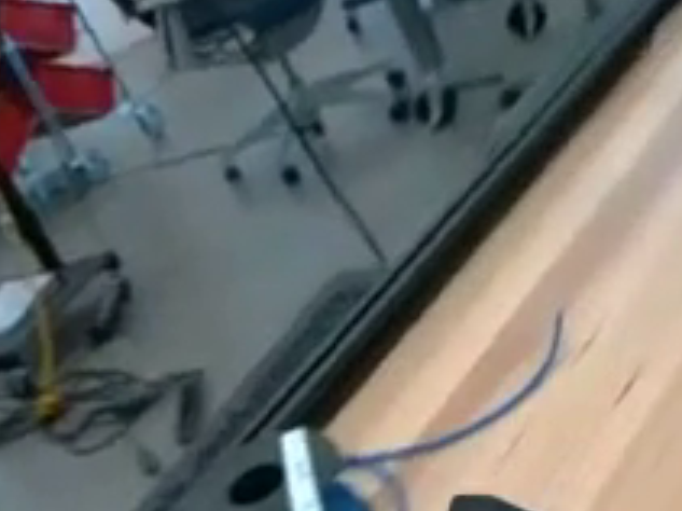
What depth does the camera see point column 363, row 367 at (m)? 0.513 m
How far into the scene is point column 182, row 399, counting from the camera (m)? 2.424 m
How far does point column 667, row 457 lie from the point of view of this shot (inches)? 14.8 in
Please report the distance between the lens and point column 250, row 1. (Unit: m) 3.071 m
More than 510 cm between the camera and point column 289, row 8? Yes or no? No
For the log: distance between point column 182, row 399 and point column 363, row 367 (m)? 1.968 m
